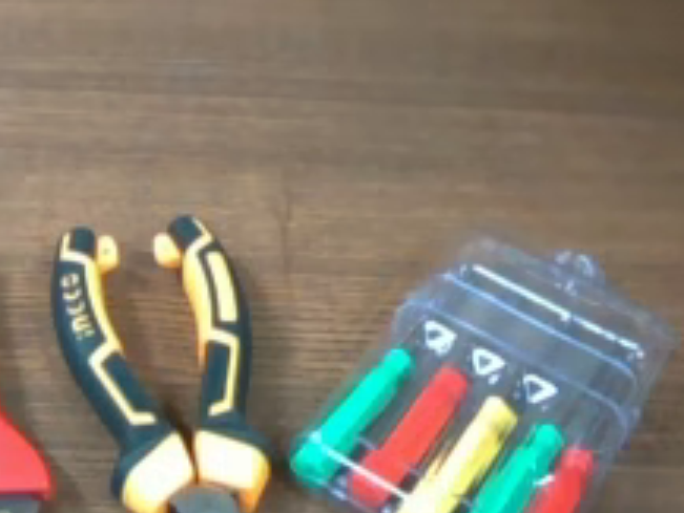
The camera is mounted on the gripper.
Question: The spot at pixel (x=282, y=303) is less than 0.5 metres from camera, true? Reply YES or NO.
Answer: YES

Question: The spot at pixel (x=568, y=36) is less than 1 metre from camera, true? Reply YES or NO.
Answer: YES

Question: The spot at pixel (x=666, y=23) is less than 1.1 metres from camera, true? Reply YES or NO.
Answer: YES

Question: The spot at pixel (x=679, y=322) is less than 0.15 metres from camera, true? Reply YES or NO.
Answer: NO

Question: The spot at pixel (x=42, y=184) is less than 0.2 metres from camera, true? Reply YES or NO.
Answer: NO

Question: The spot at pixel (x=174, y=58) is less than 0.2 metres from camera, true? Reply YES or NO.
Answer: NO

